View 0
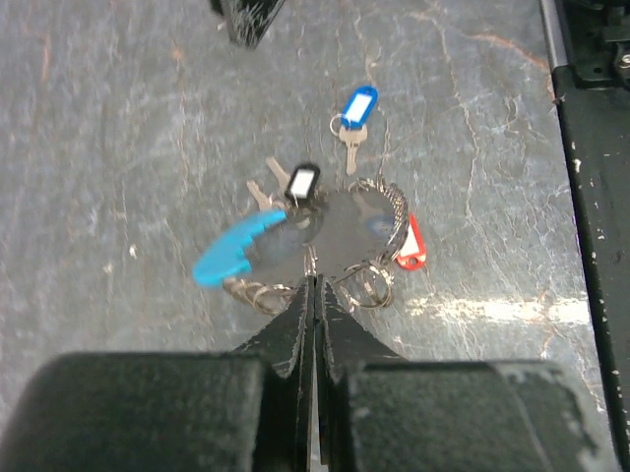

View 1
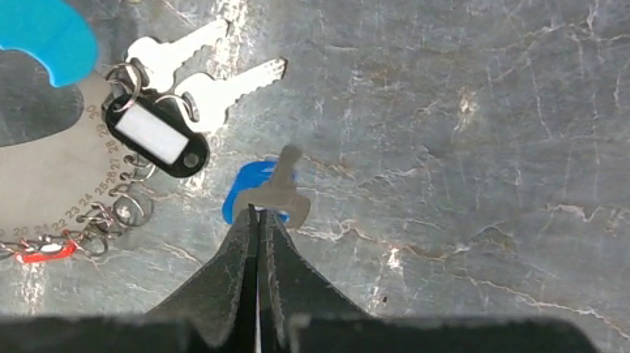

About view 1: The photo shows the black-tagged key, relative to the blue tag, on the left.
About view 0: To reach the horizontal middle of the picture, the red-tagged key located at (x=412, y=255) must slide left.
